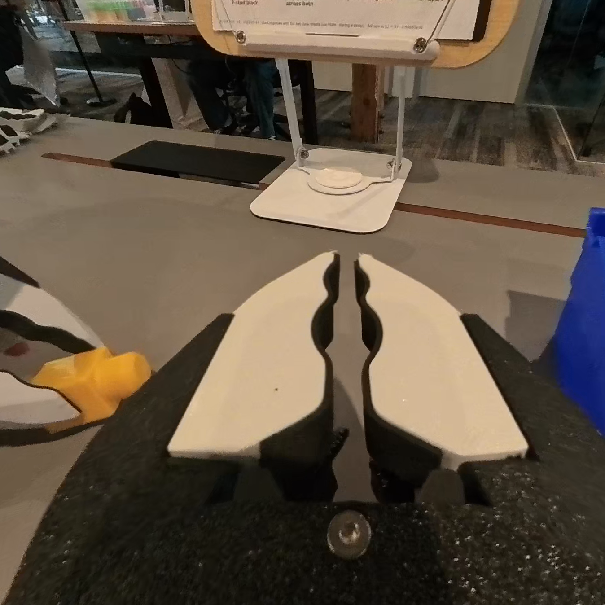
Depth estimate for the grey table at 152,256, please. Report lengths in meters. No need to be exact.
Depth: 0.39 m.
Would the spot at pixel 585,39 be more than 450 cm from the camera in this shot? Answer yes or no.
no
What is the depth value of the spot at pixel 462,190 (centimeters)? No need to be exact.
Approximately 44 cm.
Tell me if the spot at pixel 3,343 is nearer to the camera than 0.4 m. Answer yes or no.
yes
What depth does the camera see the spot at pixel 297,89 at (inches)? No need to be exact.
Looks like 144 in.
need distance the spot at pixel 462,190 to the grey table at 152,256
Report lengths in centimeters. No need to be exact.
Best guess: 38 cm.
